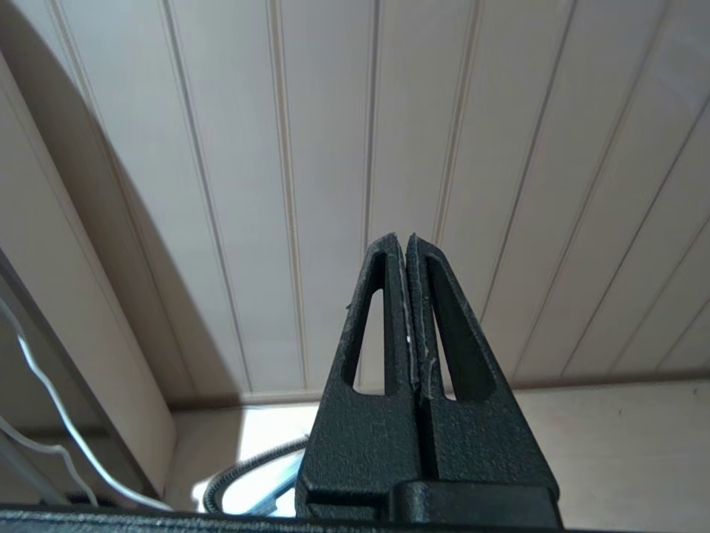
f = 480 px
the point at 167,230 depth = 79.0 centimetres
measured depth of the point at 608,386 = 116.1 centimetres
the point at 220,185 distance to camera = 74.0 centimetres
distance camera to the point at 200,155 = 70.2 centimetres
the point at 668,23 range from camera = 60.8 centimetres
